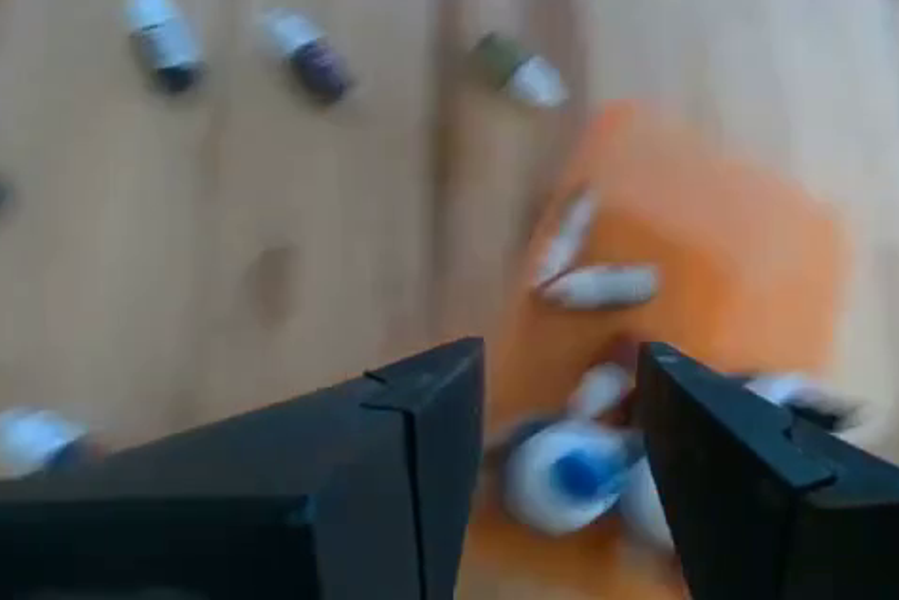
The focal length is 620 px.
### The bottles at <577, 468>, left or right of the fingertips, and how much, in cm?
right 0.7 cm

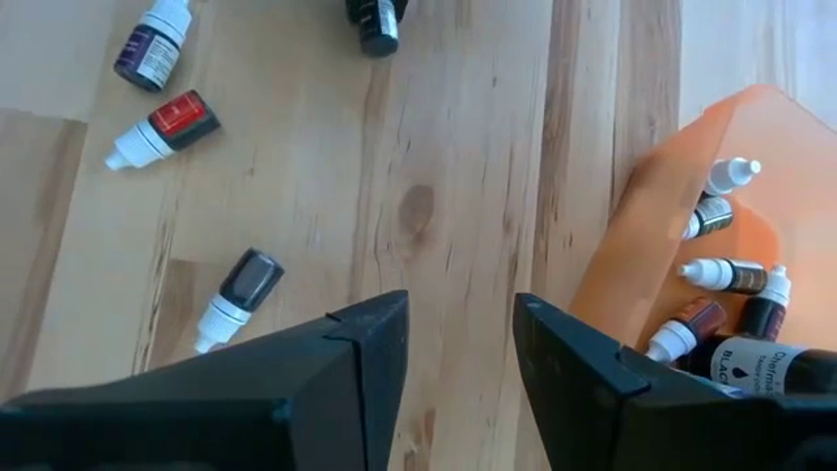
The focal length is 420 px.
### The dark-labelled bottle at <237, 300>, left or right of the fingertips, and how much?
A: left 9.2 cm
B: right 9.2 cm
A

